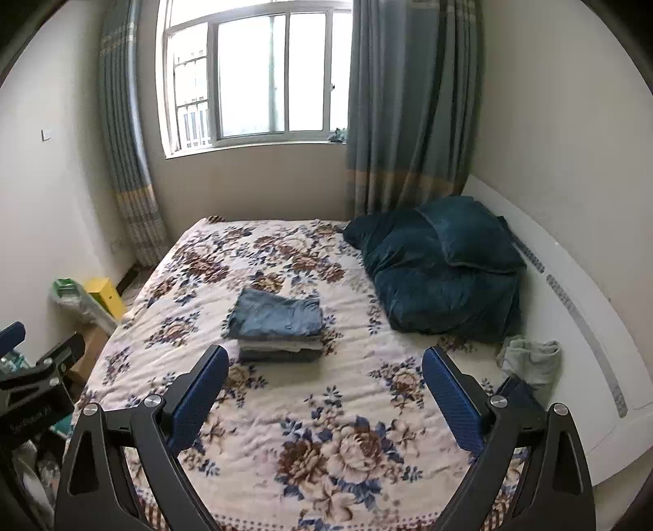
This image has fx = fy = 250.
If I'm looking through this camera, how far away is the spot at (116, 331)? 87.1 cm
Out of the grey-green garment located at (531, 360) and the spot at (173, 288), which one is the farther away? The spot at (173, 288)
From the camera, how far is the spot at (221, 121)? 151.6 cm
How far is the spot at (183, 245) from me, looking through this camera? 140.7 cm
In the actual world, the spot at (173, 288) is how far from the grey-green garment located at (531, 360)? 163.5 cm
